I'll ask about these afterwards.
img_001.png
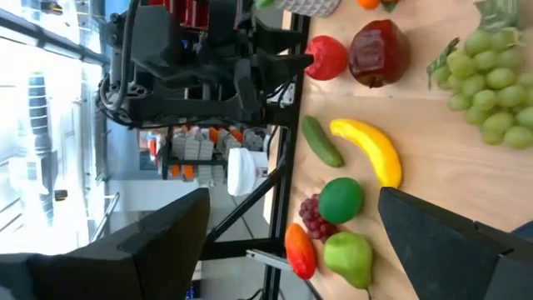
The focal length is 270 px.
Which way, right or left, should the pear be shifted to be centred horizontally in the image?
Left.
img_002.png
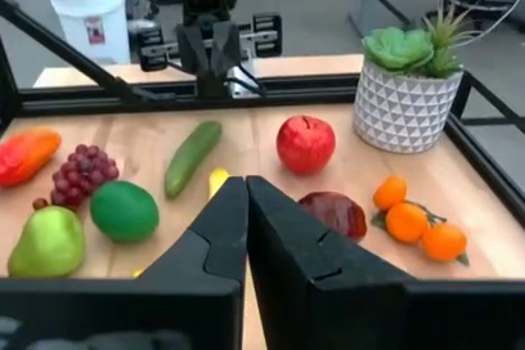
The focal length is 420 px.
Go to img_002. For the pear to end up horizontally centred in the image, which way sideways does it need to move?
Right.
